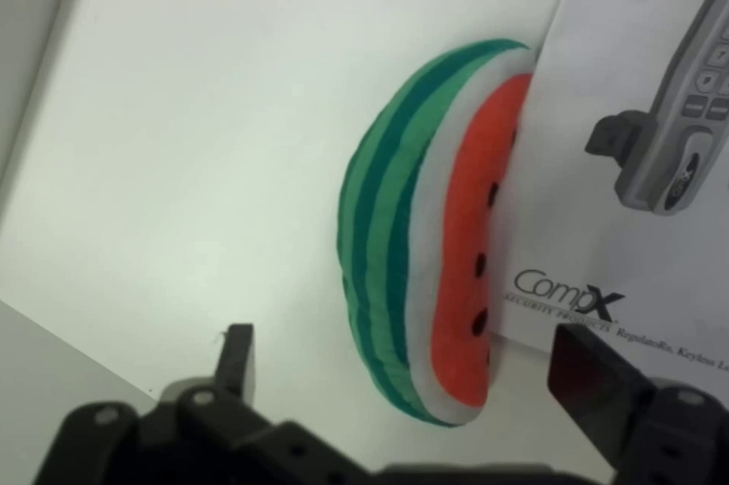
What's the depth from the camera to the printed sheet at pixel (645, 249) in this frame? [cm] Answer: roughly 18.9 cm
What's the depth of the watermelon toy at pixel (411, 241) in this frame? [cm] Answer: roughly 15.3 cm
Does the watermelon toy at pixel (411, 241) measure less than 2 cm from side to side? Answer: no
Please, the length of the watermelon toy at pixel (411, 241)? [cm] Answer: roughly 11.9 cm
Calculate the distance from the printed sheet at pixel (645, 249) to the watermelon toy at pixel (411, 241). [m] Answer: roughly 0.094 m
